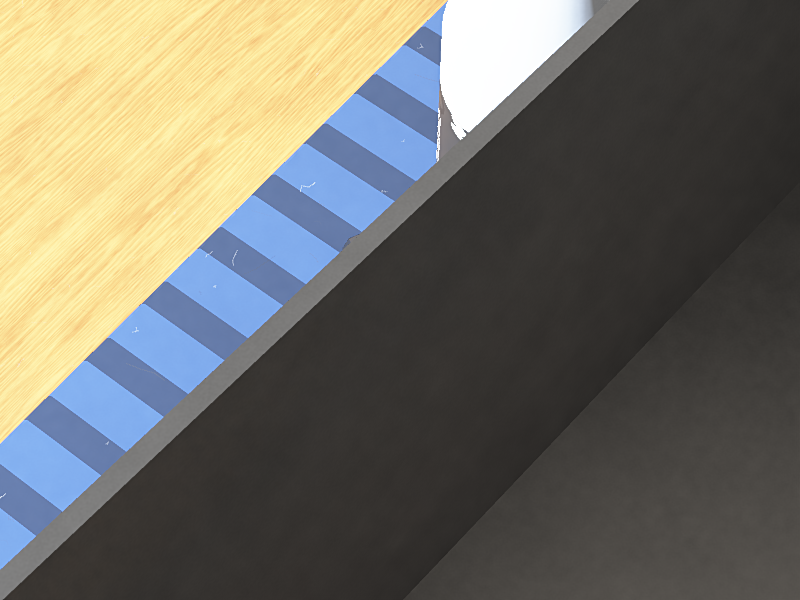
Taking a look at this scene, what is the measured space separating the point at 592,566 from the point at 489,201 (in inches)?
7.67

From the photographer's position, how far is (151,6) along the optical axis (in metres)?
1.778

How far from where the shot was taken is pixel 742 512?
26.70 inches

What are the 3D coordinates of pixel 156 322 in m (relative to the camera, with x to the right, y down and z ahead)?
(-0.084, 0.008, 0.721)

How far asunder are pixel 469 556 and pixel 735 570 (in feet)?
0.279

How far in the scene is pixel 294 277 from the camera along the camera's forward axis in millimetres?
731

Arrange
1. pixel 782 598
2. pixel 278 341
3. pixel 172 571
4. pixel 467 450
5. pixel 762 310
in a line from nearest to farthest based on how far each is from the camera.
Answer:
pixel 278 341, pixel 172 571, pixel 467 450, pixel 782 598, pixel 762 310

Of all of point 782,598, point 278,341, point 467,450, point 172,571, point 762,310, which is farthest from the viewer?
point 762,310

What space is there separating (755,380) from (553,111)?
22.4 centimetres

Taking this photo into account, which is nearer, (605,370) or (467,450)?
(467,450)

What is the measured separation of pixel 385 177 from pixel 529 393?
14.5 centimetres

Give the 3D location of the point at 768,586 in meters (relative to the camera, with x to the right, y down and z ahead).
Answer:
(0.117, 0.091, 0.664)

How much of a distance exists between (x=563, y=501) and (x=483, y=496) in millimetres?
31

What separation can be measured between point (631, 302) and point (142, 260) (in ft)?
3.328

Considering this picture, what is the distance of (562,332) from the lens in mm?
626

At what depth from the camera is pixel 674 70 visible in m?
0.564

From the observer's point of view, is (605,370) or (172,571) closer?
(172,571)

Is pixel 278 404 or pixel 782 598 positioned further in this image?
pixel 782 598

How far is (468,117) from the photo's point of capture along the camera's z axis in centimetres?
61.6

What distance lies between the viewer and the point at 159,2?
178.1cm

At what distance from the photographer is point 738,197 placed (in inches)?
27.32

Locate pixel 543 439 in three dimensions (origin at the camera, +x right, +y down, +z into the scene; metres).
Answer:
(0.047, 0.045, 0.680)

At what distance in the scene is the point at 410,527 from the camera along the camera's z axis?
0.621 metres
